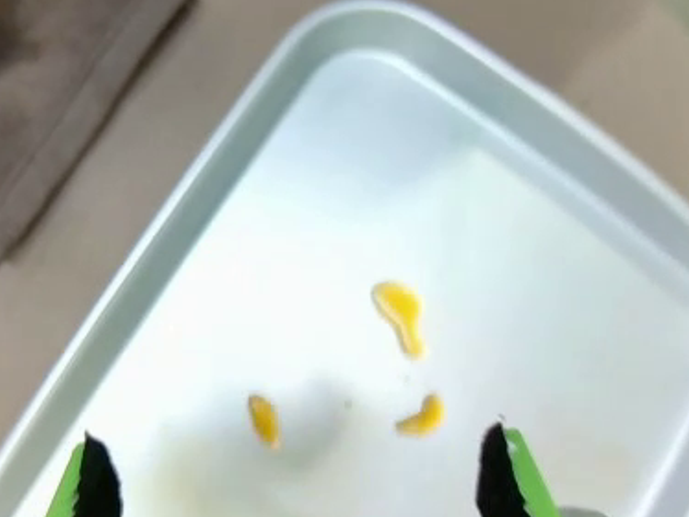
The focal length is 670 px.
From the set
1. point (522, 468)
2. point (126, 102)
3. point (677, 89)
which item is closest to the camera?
point (522, 468)

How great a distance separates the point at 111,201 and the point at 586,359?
0.236m

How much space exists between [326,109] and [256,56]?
0.139 ft

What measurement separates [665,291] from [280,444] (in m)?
0.211

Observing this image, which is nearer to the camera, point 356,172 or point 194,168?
point 194,168

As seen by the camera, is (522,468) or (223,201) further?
(223,201)

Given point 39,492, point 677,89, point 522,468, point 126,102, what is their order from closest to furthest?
point 522,468, point 39,492, point 126,102, point 677,89

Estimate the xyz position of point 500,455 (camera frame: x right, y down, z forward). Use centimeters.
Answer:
(3.1, 3.9, 12.8)

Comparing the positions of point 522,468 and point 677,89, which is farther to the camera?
point 677,89

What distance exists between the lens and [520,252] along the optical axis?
12.38 inches

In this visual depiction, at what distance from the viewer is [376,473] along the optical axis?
0.290 meters

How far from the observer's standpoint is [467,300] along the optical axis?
1.007 feet

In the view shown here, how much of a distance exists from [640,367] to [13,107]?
32.6 cm

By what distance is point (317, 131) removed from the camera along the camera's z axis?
0.302m

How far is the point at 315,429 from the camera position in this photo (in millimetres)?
288

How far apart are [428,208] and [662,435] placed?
0.564ft

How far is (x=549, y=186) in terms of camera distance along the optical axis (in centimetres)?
32.1

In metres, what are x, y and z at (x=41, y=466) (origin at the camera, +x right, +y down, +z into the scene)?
(-0.127, 0.090, 0.256)

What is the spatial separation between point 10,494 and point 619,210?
12.35 inches

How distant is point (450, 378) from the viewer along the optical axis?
0.988 ft

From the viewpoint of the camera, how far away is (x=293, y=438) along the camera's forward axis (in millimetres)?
285

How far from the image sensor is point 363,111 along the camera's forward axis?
30.8cm

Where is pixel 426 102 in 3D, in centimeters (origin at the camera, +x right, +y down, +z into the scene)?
(4.0, -7.4, 31.4)
